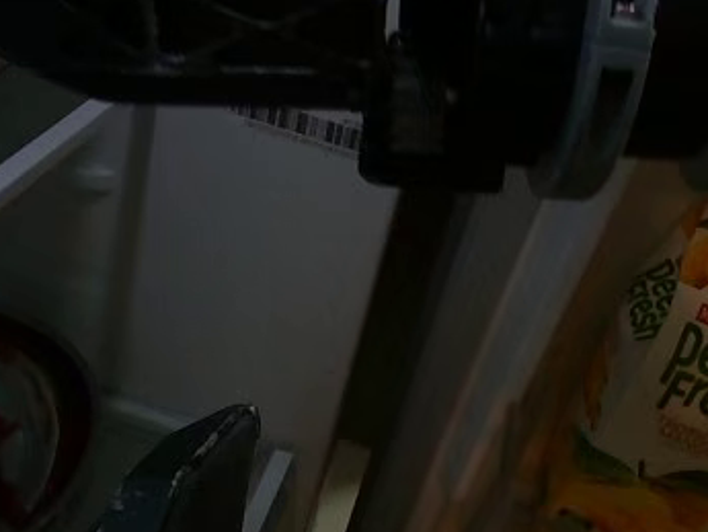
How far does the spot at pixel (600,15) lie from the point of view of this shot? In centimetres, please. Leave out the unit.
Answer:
14.7
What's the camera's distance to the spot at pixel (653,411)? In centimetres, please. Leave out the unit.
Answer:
37.8
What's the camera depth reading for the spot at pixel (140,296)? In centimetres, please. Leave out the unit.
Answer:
47.5
